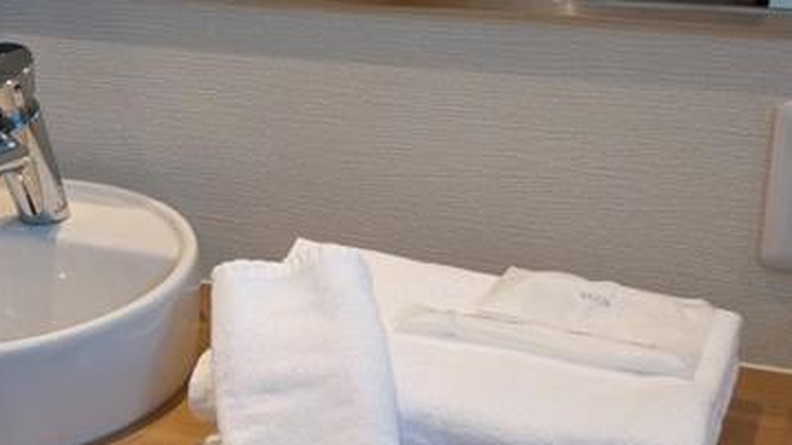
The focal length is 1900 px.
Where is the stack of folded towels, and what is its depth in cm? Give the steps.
Position in the image: (454, 404)
Opposite edges: (189, 390), (724, 412)
Apparent size = √((724 - 189)² + (412 - 390)²) = 535 px
Real size ≈ 35.1 cm
Distance = focal length · real size / apparent size = 1900 · 35.1 / 535 = 124.7 cm
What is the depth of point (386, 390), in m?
1.24
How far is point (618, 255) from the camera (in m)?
1.44
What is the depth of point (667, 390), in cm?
124.1
